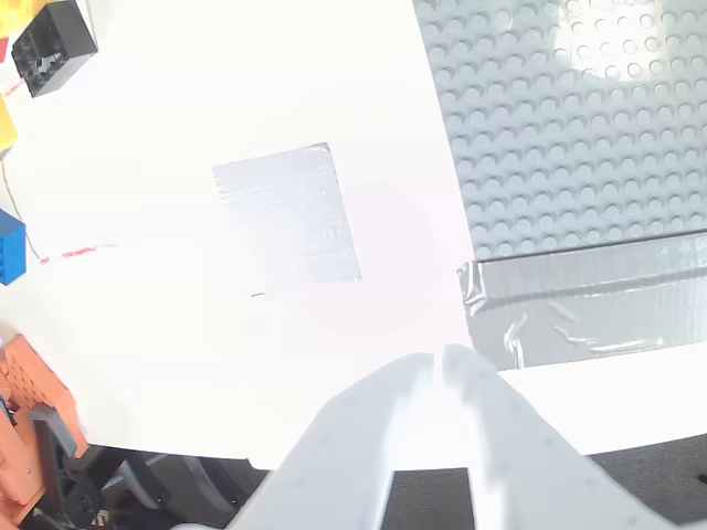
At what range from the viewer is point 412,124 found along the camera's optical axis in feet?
0.671

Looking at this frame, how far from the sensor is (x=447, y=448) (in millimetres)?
264

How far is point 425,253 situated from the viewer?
0.731ft

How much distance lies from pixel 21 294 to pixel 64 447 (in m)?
0.098

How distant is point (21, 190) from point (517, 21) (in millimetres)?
253

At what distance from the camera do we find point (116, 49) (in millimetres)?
217

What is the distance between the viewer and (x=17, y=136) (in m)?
0.246

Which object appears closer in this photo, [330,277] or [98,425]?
[330,277]

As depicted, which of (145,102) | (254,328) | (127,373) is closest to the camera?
(145,102)

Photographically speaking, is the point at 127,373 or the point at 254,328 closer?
the point at 254,328

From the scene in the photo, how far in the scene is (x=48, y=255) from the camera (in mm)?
272

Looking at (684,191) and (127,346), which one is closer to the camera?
(684,191)

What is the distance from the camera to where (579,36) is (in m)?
0.177

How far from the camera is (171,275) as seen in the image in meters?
0.255

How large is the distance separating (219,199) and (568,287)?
0.139 m

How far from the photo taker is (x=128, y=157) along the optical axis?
0.779ft

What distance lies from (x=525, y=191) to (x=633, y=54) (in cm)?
6.3

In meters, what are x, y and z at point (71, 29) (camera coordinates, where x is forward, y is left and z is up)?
(0.204, 0.133, 0.090)

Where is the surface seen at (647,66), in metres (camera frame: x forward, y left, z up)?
(0.174, -0.086, 0.058)

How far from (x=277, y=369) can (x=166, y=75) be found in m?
0.136

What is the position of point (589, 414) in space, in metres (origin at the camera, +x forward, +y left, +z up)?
(0.235, -0.086, -0.073)

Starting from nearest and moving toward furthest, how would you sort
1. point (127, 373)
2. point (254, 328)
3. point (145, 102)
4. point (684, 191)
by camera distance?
point (684, 191)
point (145, 102)
point (254, 328)
point (127, 373)

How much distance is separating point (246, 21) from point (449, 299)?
0.129 m
